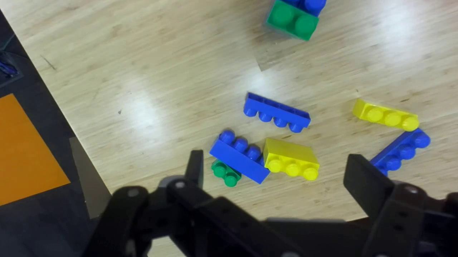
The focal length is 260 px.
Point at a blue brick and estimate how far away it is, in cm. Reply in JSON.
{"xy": [240, 155], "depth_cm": 53.4}
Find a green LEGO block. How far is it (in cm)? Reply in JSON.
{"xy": [288, 19], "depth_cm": 33.3}
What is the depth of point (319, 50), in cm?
48.6
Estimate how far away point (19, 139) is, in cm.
153.2
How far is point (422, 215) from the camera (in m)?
0.09
